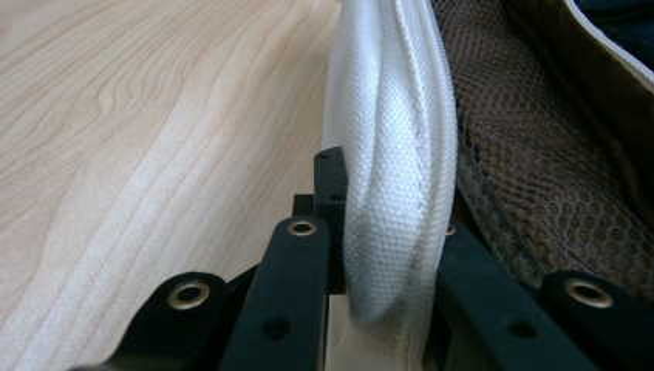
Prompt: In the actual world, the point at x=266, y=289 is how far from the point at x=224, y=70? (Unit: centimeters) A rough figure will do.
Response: 18 cm

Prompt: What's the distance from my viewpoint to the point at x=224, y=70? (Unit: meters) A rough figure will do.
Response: 0.21 m

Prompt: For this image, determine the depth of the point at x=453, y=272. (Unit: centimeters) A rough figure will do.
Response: 6 cm

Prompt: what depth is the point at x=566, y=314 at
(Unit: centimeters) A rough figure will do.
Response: 6 cm

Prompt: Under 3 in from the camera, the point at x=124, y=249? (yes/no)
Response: no

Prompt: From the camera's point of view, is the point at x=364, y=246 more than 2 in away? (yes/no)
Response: yes

